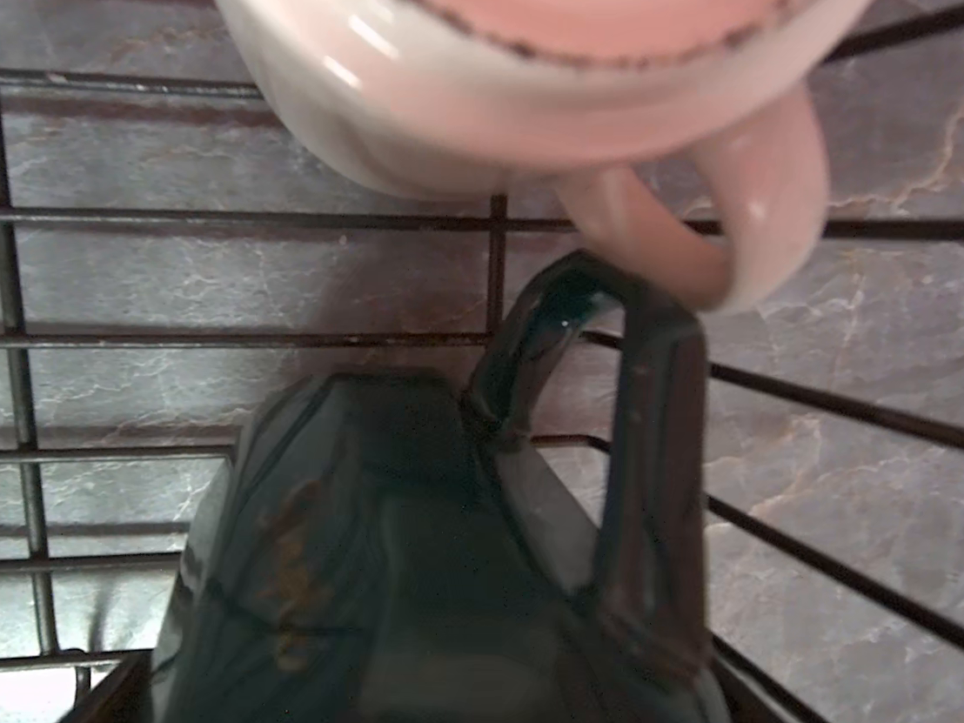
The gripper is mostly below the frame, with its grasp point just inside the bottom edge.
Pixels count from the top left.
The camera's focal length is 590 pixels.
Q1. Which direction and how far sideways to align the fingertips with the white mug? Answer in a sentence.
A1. The left/right gap between the gripper fingers and the white mug measures 0.3 in to the right.

